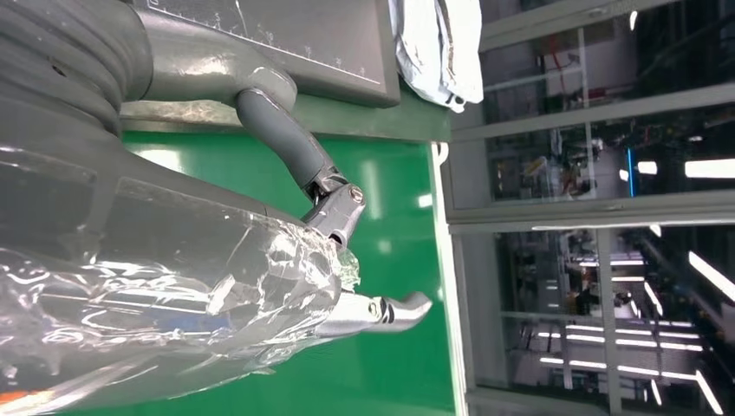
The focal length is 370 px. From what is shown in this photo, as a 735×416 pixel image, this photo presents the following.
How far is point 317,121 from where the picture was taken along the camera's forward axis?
1.403ft

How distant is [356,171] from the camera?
0.600 metres
